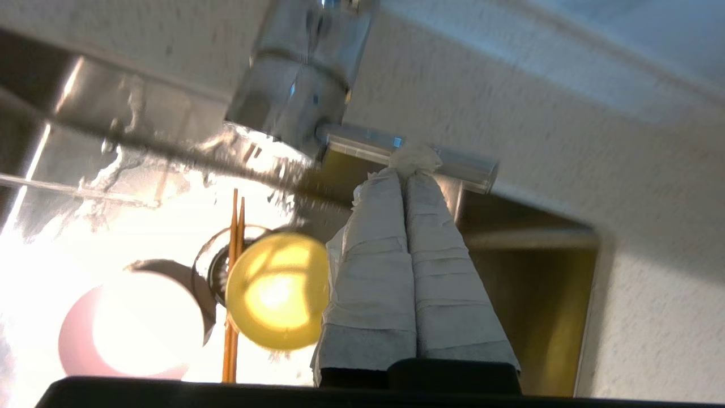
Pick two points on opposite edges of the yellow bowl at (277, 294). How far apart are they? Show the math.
Physical span ≈ 12.9 cm
Edges: (277, 233), (277, 349)
Apparent span = 349 - 233 = 116 px
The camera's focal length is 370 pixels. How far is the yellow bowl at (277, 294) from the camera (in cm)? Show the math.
Depth = focal length × physical span / apparent span = 370 × 12.9 / 116 = 41.1 cm
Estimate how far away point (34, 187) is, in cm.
36.6
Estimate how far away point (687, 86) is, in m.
0.258
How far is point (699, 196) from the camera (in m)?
0.313
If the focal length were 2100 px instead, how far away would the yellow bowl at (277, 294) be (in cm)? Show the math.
Depth = focal length × physical span / apparent span = 2100 × 12.9 / 116 = 233.5 cm
